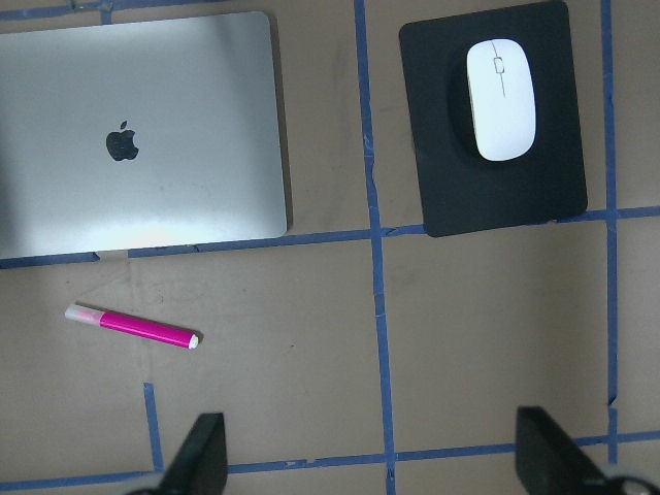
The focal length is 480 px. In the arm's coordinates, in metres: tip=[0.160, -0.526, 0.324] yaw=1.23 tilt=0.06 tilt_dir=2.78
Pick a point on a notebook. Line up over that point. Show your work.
Notebook: at (140, 131)
Where the gripper would land: (344, 289)
Error right in the picture ≈ -0.196 m
Error up in the picture ≈ 0.160 m
Picture right, in the arm's axes = (cos(yaw), sin(yaw)) = (cos(1.23), sin(1.23)) = (0.334, 0.942)
Picture up, in the arm's axes = (-sin(yaw), cos(yaw)) = (-0.942, 0.334)
Move = error right × picture right + error up × picture up = -0.196 × (0.334, 0.942) + 0.160 × (-0.942, 0.334) = (-0.216, -0.131) m
Goal = tip + move = (0.160, -0.526) + (-0.216, -0.131) = (-0.056, -0.657) m
Distance to move = √((-0.216)² + (-0.131)²) = 0.253 m
Already lined up (within 0.02 m)? 0.253 ≥ 0.02, so no
